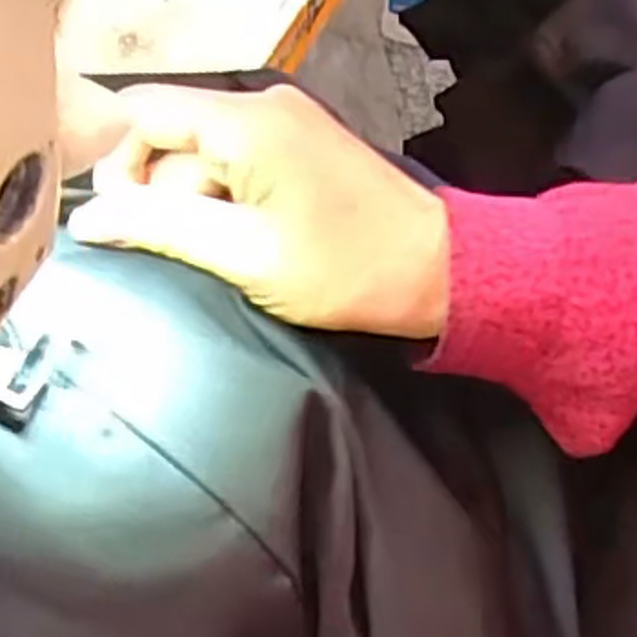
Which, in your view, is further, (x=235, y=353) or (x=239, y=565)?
(x=235, y=353)

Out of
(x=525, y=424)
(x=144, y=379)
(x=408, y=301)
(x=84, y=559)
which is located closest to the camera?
(x=84, y=559)

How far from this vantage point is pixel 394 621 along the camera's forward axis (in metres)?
0.296

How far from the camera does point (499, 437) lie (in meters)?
0.395

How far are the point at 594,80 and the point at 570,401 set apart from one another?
444mm

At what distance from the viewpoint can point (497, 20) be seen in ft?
2.619

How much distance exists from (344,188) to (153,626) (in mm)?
134

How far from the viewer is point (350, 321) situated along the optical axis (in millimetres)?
321

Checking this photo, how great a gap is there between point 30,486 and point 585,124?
0.528 m

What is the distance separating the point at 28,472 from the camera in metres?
0.266

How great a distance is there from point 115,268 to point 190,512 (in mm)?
85

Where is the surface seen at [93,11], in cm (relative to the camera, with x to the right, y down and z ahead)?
(-11.8, -16.0, 51.5)

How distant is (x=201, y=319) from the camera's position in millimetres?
306

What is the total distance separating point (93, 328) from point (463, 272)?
0.112m

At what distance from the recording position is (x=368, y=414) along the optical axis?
329 mm

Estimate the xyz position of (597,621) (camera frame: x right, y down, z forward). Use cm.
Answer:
(11.2, 12.0, 43.4)

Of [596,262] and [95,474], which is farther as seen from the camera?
[596,262]

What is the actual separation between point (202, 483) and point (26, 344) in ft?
0.207

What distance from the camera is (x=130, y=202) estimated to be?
316 mm

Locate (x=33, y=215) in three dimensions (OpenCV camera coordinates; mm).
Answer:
(-55, -20, 192)

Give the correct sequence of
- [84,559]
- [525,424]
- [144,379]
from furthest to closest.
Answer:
[525,424]
[144,379]
[84,559]

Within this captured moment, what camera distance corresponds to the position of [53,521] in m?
0.260
